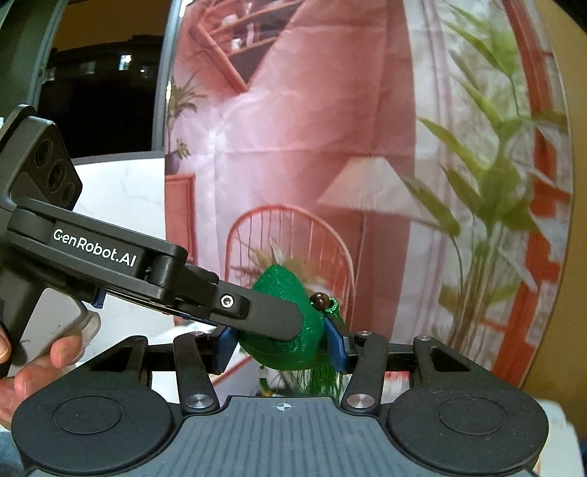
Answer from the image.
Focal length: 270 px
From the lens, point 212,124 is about 792 millimeters away.
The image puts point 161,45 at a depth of 1069 millimeters.
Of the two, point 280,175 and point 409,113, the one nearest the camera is point 409,113.
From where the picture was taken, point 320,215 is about 657 millimeters away.
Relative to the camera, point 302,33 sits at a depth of 566 millimeters.
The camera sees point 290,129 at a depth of 653 millimeters.
